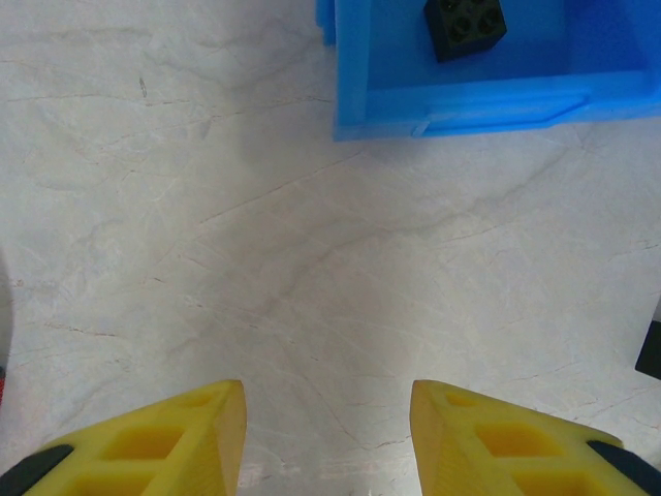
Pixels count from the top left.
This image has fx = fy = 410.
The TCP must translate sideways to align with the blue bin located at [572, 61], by 13.9 centimetres to the right.
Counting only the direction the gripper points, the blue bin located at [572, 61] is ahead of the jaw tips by 18.1 centimetres.
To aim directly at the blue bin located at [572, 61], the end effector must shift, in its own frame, up.
